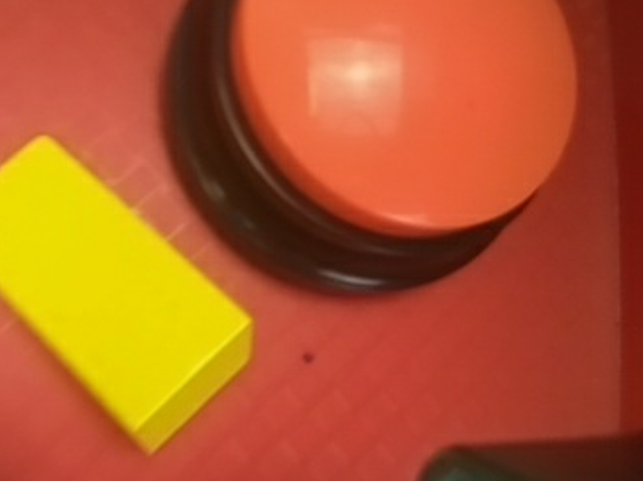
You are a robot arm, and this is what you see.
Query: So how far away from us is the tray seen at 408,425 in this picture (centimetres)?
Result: Approximately 15.5 cm
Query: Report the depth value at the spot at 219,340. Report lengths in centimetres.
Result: Approximately 11.7 cm
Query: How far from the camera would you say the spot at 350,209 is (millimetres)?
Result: Approximately 126 mm
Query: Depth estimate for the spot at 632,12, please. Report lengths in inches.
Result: Approximately 7.7 in
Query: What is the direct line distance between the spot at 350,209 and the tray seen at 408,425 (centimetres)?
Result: Approximately 5.9 cm
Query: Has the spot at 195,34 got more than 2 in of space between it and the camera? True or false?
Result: True
